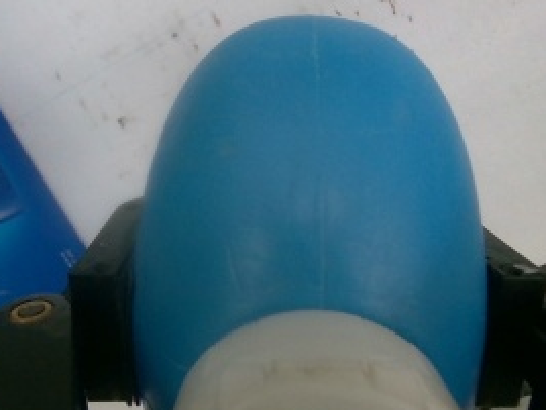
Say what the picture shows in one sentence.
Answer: The picture shows a close-up of a smooth blue plastic object with a pale whitish part, between the black jaws of a gripper over a marked white surface.
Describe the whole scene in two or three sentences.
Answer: A smooth, rounded blue plastic object, which looks like a bottle, fills the middle of the view, with a pale whitish rounded part in front of it at the bottom. Dark gripper parts sit on either side of it. Behind is a white surface with small dark marks, and part of another blue item shows at the left edge.
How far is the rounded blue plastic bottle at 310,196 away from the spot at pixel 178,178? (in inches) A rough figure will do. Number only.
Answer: 1
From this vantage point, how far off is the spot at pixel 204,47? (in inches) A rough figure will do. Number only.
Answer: 13
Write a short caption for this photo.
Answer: A rounded blue plastic object with a whitish end sits between dark gripper jaws.
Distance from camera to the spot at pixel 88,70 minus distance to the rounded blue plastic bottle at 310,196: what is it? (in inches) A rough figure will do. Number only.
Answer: 10
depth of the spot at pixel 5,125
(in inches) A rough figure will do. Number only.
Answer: 13
